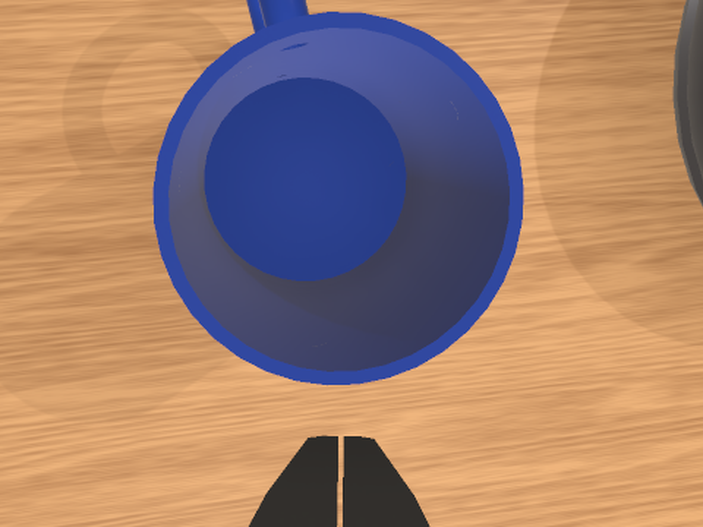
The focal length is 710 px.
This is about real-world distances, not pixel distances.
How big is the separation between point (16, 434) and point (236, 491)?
0.263 ft

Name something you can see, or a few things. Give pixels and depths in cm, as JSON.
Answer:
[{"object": "mug", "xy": [337, 196], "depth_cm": 24.6}]

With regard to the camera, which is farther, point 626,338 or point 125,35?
point 626,338

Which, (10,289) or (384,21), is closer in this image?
(384,21)

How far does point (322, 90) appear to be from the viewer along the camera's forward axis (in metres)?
0.240

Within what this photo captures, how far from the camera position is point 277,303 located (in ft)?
0.668

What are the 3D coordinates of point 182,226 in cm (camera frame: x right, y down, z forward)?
(-3.8, -0.8, 15.9)

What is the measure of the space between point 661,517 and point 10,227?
0.269 metres

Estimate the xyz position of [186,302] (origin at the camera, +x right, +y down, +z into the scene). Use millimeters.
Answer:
(-33, 8, 143)

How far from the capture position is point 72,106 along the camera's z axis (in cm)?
23.4

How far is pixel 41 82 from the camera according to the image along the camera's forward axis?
0.231 m

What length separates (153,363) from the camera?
25.1 centimetres

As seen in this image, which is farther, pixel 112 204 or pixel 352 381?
pixel 112 204

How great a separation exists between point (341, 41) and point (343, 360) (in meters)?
0.070

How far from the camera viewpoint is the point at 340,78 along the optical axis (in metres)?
0.226

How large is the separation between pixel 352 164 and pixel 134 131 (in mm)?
74

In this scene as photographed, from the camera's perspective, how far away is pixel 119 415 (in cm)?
25.2

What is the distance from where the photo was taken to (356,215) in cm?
24.8
